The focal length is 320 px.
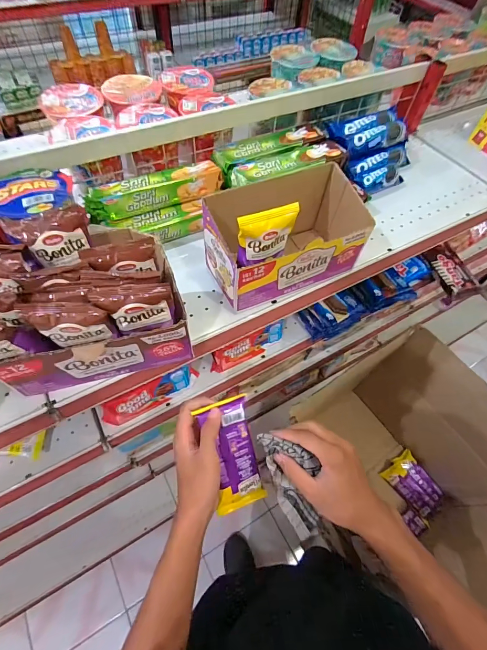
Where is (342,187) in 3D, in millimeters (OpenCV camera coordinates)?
(147, -203, 470)

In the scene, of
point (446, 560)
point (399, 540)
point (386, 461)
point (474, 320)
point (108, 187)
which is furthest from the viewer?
point (474, 320)

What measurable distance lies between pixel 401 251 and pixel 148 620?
0.628 metres

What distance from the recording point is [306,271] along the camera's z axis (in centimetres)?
45.9

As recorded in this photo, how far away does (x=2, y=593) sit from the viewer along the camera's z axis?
3.214ft

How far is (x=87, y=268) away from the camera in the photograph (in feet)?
1.045

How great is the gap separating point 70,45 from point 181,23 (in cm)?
64.0

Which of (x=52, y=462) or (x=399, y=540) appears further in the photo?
(x=52, y=462)

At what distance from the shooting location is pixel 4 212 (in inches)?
15.37

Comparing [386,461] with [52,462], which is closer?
[52,462]

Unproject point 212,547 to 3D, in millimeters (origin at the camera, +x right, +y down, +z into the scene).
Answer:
(-114, 824, 1182)

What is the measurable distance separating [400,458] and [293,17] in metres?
2.285

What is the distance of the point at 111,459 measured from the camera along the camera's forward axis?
2.530 feet

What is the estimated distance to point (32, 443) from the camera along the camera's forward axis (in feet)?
1.718

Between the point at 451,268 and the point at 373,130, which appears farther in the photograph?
the point at 451,268

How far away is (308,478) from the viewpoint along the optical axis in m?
0.375

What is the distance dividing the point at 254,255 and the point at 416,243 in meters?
0.369

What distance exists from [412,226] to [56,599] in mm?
1568

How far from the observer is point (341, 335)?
892 mm

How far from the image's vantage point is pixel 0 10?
115.5cm

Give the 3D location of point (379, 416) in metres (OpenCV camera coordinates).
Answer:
(0.428, 0.289, 1.006)

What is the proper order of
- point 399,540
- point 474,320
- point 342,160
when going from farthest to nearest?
point 474,320, point 342,160, point 399,540

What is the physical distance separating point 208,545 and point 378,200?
1259 mm
